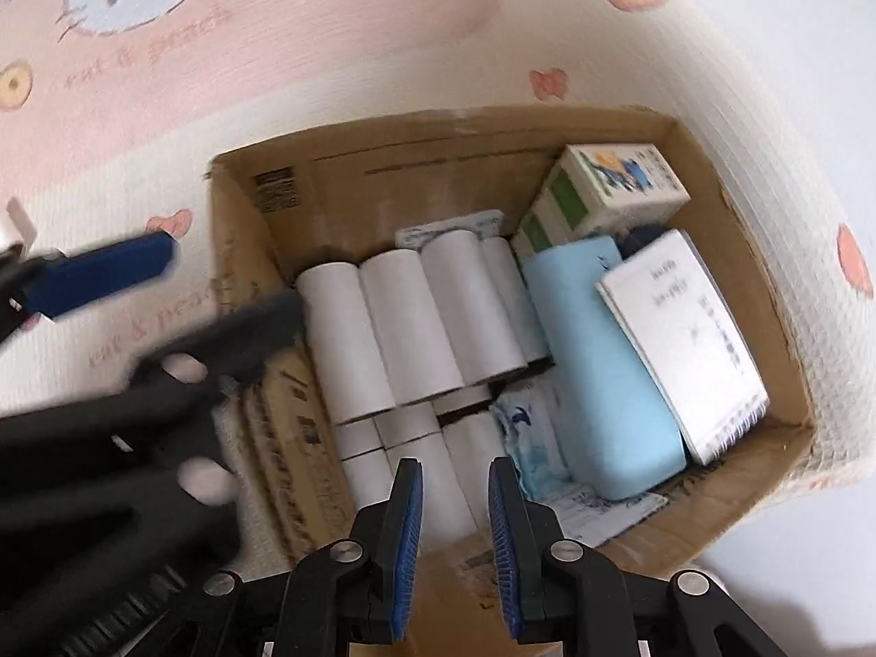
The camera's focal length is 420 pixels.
Q1. Quick one: depth of the cardboard box located at [299, 201]? Answer in mm.
A1. 207

Q2. How wide is the white paper tube located at [352, 377] from the gripper's point of view? Answer in mm.
A2. 40

Q3. Work out how far the white paper tube located at [352, 377] is from the notebook located at [665, 300]. Answer in mm.
A3. 193

Q4. Find the depth of the notebook. Answer in mm.
A4. 233

